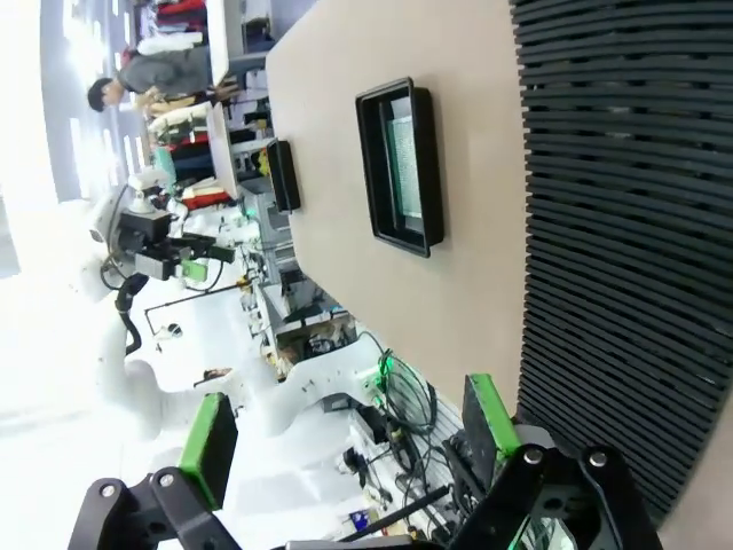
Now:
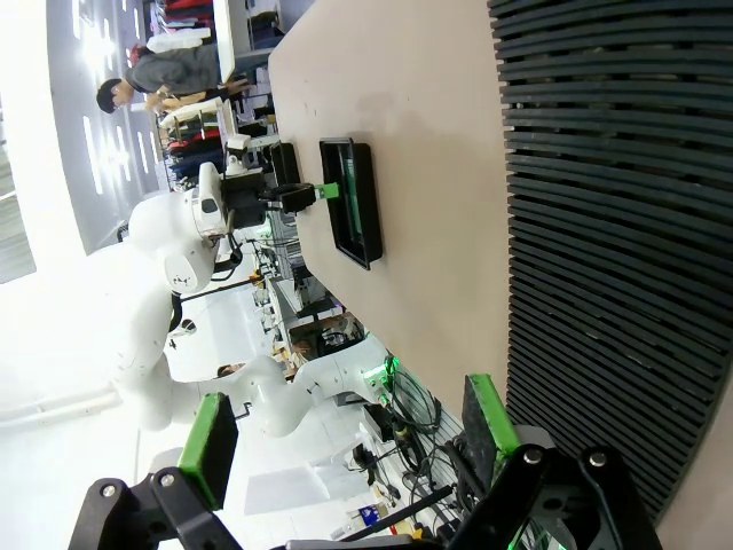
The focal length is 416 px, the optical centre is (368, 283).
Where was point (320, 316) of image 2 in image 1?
[307, 322]
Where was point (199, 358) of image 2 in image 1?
[184, 363]
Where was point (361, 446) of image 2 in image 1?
[352, 449]
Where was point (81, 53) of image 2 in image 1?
[72, 54]
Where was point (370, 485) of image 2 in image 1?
[361, 488]
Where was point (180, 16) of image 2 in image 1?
[171, 21]
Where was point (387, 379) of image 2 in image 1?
[381, 380]
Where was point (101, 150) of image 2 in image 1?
[88, 153]
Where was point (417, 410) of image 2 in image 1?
[411, 411]
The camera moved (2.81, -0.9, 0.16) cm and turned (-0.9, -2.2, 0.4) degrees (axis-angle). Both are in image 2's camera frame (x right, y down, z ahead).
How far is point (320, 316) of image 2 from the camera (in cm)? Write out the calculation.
In image 1: (307, 322)
Lens distortion: small
With the camera's turn undone = (307, 322) rotated by (0.9, 2.2, -0.4) degrees = (324, 316)
Shift in x = 324 - 320 = 4 px, too small to triangulate
Depth by eye ≈ 288.0 cm
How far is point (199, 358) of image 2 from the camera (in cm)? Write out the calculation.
In image 1: (184, 363)
Lens distortion: too large to triangulate
Depth by eye ≈ 274.7 cm
